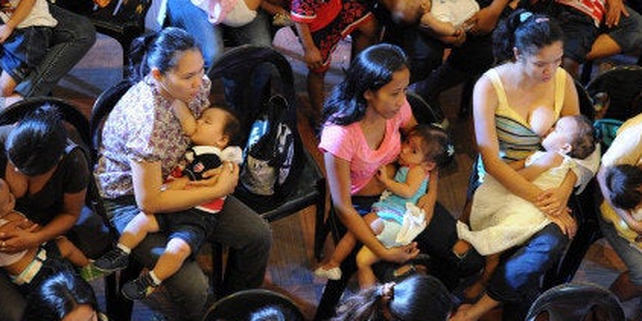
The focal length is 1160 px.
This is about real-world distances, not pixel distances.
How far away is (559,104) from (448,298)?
3.92 feet

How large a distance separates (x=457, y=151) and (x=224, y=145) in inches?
63.6

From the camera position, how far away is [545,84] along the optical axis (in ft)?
14.2

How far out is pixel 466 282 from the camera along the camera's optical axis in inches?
173

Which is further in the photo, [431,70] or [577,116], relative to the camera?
[431,70]

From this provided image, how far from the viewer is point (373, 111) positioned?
402 cm

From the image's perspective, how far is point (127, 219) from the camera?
394 centimetres

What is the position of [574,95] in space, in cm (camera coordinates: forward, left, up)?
(439, -95, 24)

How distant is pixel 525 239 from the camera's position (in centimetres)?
422

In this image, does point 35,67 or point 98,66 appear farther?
point 98,66

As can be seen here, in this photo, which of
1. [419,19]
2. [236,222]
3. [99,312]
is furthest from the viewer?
[419,19]

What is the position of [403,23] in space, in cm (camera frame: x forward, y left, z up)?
(489, -35, 57)

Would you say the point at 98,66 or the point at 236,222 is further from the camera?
the point at 98,66

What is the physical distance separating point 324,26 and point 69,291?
6.70ft

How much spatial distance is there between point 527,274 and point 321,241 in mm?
875

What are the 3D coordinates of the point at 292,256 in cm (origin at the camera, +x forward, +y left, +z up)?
(471, 11, -39)

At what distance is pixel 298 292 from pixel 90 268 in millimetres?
988

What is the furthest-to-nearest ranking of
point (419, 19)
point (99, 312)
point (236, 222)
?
point (419, 19)
point (236, 222)
point (99, 312)

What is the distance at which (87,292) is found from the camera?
3254 mm

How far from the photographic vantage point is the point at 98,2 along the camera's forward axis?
4859 millimetres

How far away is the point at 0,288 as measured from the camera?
3.74 meters

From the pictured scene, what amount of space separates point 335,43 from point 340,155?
3.61 ft

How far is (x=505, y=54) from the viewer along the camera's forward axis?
438cm
